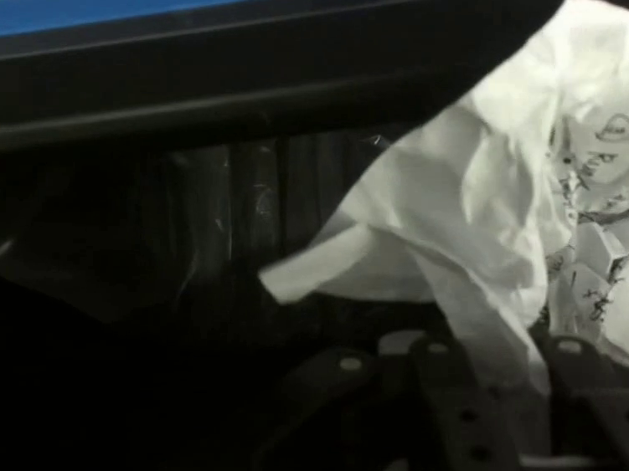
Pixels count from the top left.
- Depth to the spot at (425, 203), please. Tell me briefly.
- The estimated depth of the spot at (425, 203) from the camera is 12.5 centimeters.
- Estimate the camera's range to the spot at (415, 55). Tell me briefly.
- The spot at (415, 55) lies at roughly 12.9 centimeters from the camera.
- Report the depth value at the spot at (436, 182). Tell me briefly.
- In camera coordinates, the spot at (436, 182) has a depth of 12.3 centimeters.
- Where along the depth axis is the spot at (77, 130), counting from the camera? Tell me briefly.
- The camera is separated from the spot at (77, 130) by 13.9 centimeters.
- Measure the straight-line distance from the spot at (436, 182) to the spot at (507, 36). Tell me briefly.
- As the crow flies, the spot at (436, 182) to the spot at (507, 36) is 3.5 centimeters.
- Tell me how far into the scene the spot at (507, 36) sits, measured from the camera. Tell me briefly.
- Relative to the camera, the spot at (507, 36) sits at a depth of 12.7 centimeters.
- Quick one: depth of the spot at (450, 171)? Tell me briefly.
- The distance between the lens and the spot at (450, 171) is 12.0 centimeters.
